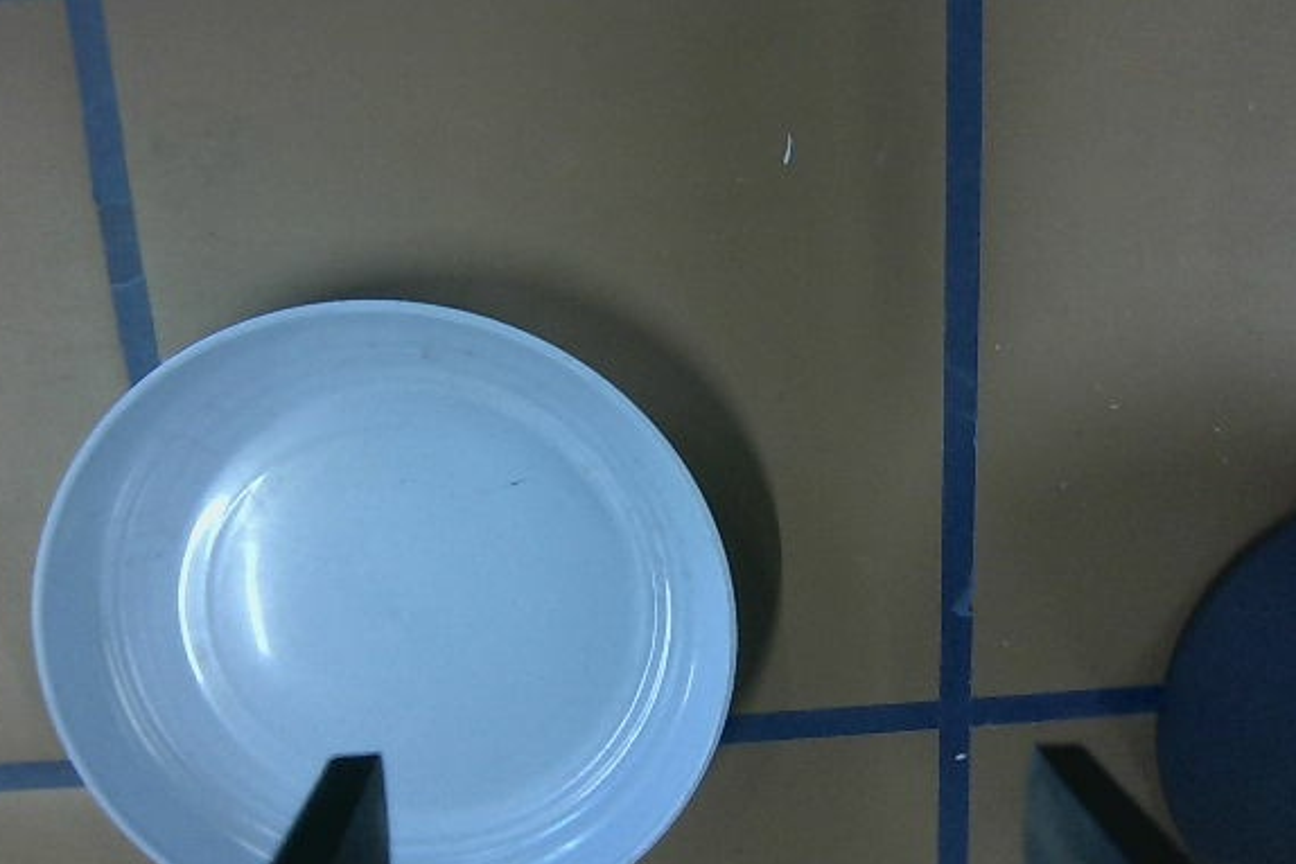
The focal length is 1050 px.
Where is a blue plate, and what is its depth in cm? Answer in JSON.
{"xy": [380, 601], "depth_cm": 32.0}
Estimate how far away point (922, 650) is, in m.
0.330
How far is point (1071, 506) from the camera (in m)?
0.319
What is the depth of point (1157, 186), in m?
0.297
